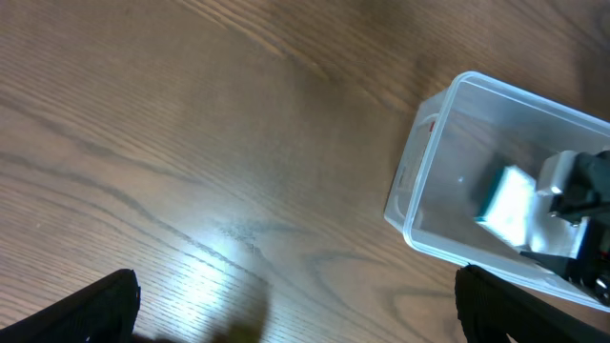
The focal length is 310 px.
the container at (488, 128) left or right of hand ... Right.
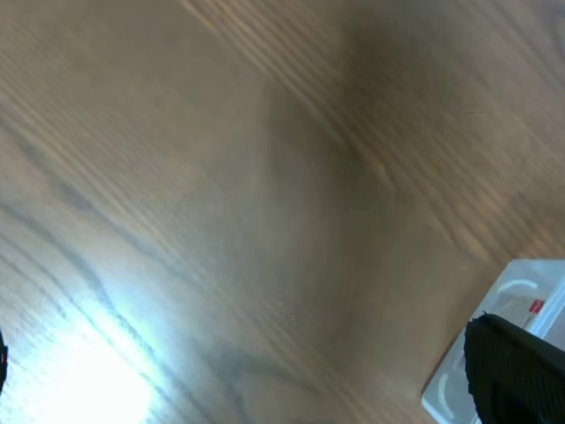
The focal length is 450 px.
the container at (546, 295) left or right of hand ... Right.
